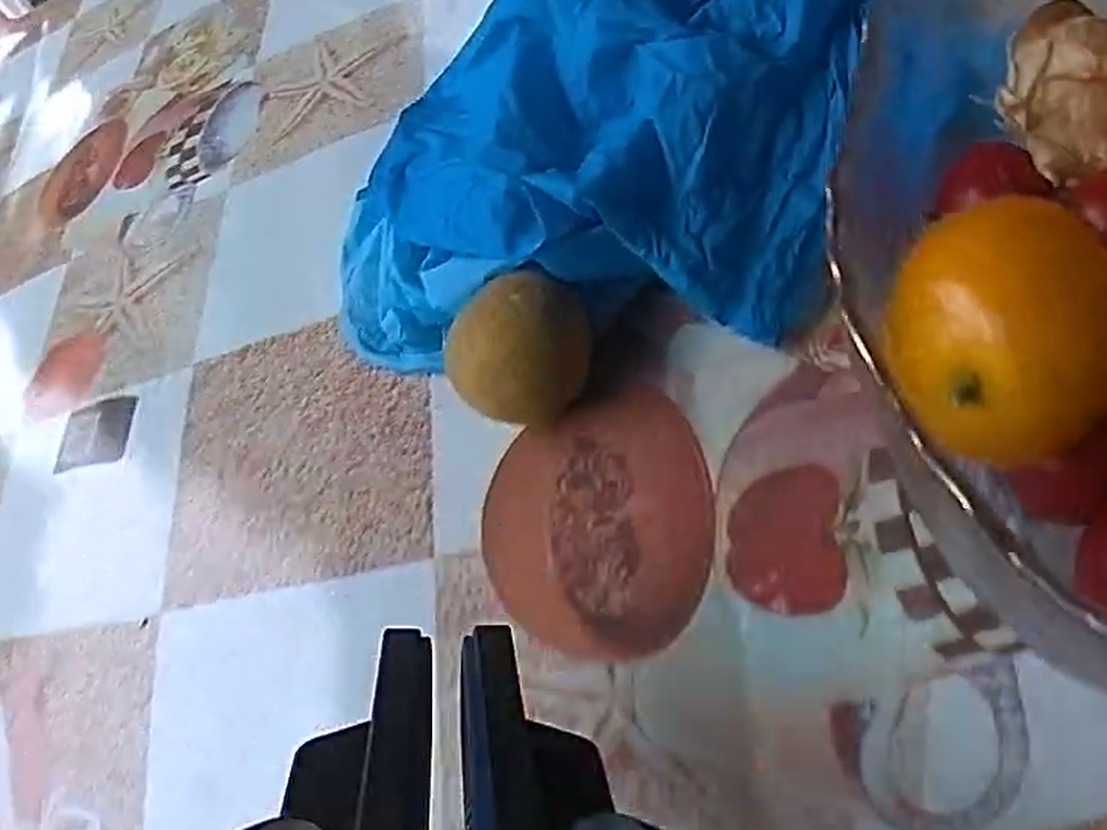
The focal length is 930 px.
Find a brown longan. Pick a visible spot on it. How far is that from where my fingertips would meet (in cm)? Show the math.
Where the fingertips would meet: pixel (444, 681), depth ≈ 12.9 cm
Brown longan: pixel (517, 349), depth ≈ 16.0 cm
Forward = object depth - fingertip depth = 16.0 - 12.9 = 3.1 cm
Right of the fingertips ≈ 1.3 cm
Down from the fingertips ≈ -4.9 cm
Distance = √(forward² + right² + down²) = √(3.1² + 1.3² + (-4.9)²) = 5.9 cm
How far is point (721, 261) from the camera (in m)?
0.15
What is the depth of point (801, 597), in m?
0.14
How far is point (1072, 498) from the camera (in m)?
0.11
